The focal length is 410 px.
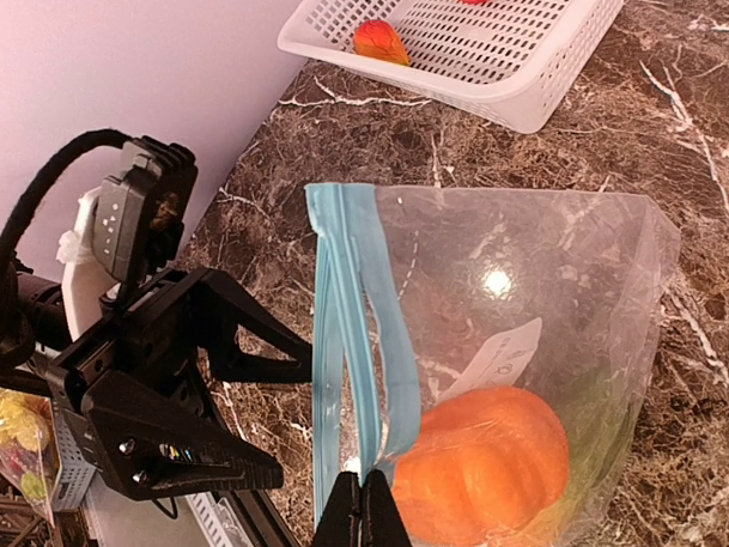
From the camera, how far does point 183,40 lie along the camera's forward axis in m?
0.482

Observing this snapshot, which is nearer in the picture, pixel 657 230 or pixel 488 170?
pixel 657 230

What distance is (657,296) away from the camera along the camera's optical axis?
8.84 inches

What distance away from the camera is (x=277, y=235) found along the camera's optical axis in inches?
18.55

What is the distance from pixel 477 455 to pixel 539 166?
0.809 ft

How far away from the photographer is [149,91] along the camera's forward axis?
49.3 cm

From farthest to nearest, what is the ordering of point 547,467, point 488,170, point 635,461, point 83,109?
point 83,109, point 488,170, point 635,461, point 547,467

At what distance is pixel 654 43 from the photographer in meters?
0.262

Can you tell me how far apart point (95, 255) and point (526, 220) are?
28.3 centimetres

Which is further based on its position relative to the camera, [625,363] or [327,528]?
[625,363]

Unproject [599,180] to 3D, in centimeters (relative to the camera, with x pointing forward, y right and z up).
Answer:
(27.0, 17.7, 7.1)

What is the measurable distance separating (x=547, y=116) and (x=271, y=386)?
0.361 m

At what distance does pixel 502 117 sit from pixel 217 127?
45.6 centimetres

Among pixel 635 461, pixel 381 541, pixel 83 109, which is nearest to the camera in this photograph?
pixel 381 541

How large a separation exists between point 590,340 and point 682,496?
12.5 centimetres

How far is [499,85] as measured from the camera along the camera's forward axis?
222mm

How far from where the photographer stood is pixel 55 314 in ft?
0.538

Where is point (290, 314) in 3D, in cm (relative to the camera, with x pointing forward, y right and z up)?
(41.8, -7.7, -4.2)

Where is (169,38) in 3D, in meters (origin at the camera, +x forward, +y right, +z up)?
(0.470, -0.274, 0.333)

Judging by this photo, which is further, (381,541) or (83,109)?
(83,109)

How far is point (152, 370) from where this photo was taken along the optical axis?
0.165 metres

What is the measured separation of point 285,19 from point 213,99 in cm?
16.9

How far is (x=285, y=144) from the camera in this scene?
523 mm
